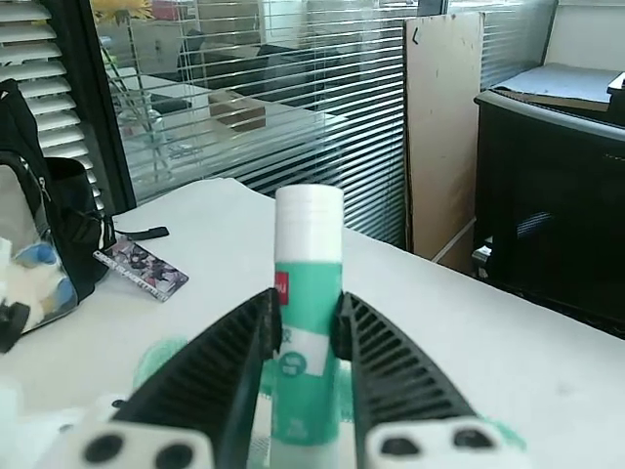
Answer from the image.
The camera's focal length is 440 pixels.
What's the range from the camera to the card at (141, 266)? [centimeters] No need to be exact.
I'd estimate 51 cm.
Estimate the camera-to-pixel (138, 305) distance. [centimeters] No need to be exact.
The camera is 50 cm from pixel (138, 305).
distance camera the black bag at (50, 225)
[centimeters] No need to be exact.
It's roughly 44 cm from the lens.
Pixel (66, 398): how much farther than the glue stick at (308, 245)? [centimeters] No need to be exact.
25 cm, approximately.
